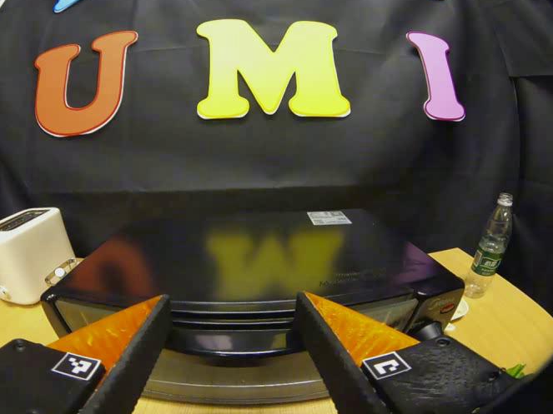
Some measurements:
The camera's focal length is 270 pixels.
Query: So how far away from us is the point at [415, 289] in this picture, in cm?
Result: About 15.6cm.
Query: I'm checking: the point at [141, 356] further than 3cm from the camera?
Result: Yes.
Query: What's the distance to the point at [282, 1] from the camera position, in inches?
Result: 18.3in.
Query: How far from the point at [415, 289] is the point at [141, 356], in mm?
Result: That's roughly 167mm.
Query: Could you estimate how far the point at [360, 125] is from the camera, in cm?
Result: About 53.9cm.
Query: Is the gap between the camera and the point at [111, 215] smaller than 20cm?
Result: No.
